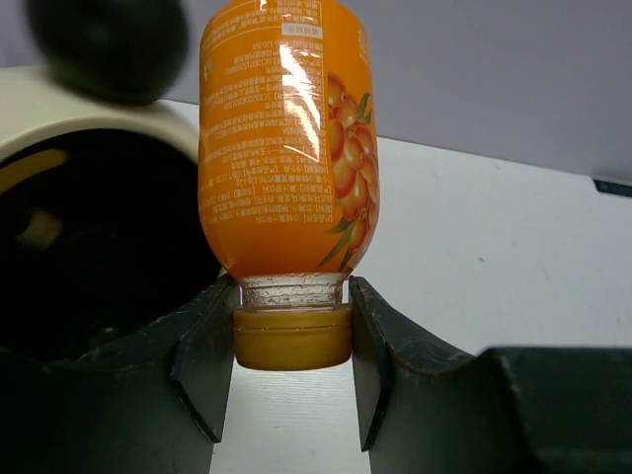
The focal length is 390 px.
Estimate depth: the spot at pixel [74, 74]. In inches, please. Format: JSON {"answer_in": 7}
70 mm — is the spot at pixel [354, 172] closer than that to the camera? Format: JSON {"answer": false}
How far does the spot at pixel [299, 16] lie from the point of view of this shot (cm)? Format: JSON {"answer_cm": 12}
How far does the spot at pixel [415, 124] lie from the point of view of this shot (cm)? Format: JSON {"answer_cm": 66}
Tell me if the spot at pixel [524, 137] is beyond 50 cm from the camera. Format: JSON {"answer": true}
